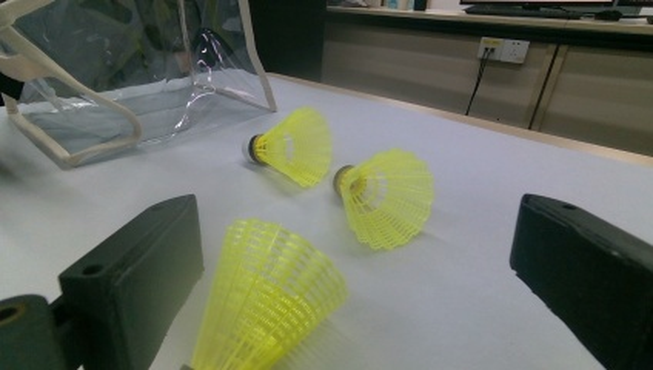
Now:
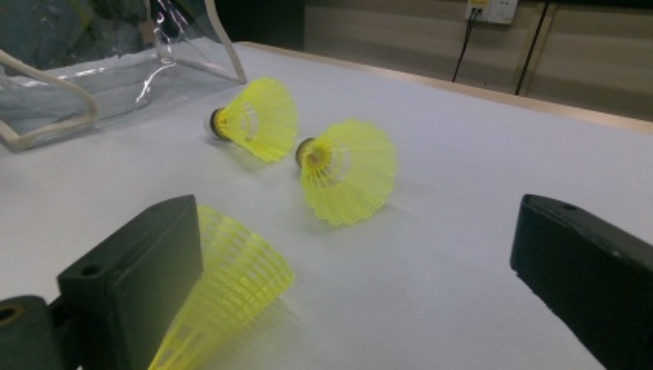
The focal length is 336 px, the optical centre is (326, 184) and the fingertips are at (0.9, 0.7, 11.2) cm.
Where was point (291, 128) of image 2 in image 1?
[326, 156]
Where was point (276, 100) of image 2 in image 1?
[313, 129]
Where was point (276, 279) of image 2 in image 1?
[334, 296]
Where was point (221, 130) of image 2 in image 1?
[259, 155]
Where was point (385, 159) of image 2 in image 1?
[423, 188]
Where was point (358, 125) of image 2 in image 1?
[399, 154]
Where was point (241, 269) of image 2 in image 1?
[305, 284]
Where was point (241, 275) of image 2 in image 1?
[305, 289]
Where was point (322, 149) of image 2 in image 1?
[360, 176]
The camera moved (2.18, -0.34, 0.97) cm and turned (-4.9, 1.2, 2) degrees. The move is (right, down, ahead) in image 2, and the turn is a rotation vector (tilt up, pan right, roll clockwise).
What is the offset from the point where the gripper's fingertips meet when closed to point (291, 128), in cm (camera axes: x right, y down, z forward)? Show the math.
Match in image 1: (326, 156)
Lens distortion: small
With the camera's turn undone = (326, 156) rotated by (4.9, -1.2, -2) degrees = (317, 127)
Shift in x = 317 - 291 = 26 px
Pixels from centre = 317 - 326 = -9 px
Depth = (focal length × move right - pixels from centre × move ahead) / shift = (336 × 2.18 - (-9) × 0.97) / 26 = (732.48 - (-8.73)) / 26 = 741.21 / 26 = 28.5 cm
Right of the camera = (x - centre x) × depth / focal length = (291 - 326) × 28.5 / 336 = -3.0 cm
Down from the camera = (y - centre y) × depth / focal length = (128 - 184) × 28.5 / 336 = -4.8 cm
Offset = (right, down, depth) - fingertips = (-3.0, -4.8, 28.5) - (0.9, 0.7, 11.2) = (-3.9, -5.5, 17.3) cm
Between the fingers? no
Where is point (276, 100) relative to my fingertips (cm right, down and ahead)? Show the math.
Match in image 1: (313, 129)
Lens distortion: small
With the camera's turn undone = (313, 129) rotated by (4.9, -1.2, -2) degrees = (303, 100)
Shift in x = 303 - 276 = 27 px
Pixels from centre = 303 - 326 = -23 px
Depth = (focal length × move right - pixels from centre × move ahead) / shift = (336 × 2.18 - (-23) × 0.97) / 27 = (732.48 - (-22.31)) / 27 = 754.79 / 27 = 28.0 cm
Right of the camera = (x - centre x) × depth / focal length = (276 - 326) × 28.0 / 336 = -4.2 cm
Down from the camera = (y - centre y) × depth / focal length = (100 - 184) × 28.0 / 336 = -7.0 cm
Offset = (right, down, depth) - fingertips = (-4.2, -7.0, 28.0) - (0.9, 0.7, 11.2) = (-5.1, -7.7, 16.8) cm
Between the fingers? no
